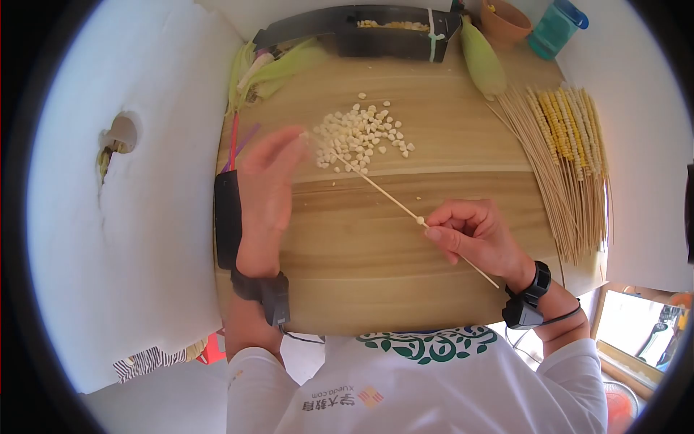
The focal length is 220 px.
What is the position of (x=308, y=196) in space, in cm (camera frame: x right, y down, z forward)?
(-8.2, -2.6, 31.3)

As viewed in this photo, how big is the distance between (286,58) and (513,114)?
1.349ft

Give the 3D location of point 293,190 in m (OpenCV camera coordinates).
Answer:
(-0.105, -0.035, 0.316)

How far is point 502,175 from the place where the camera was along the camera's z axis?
28.5cm

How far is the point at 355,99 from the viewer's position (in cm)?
31.3

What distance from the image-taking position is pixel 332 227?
0.30 meters

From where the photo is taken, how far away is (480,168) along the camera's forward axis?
0.948 feet

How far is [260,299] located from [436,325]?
0.24 m

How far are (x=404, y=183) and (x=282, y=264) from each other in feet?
0.70

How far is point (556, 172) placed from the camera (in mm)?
265

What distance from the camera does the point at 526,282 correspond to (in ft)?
0.68

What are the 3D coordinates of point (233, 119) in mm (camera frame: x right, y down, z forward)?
(-248, -180, 336)

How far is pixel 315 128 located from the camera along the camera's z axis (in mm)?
315

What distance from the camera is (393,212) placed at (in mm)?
300

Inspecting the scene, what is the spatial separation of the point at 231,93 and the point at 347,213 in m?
0.33

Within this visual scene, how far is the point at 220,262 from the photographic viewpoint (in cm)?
31.0

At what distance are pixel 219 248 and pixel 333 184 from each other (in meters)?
0.22

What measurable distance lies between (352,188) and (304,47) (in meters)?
0.29
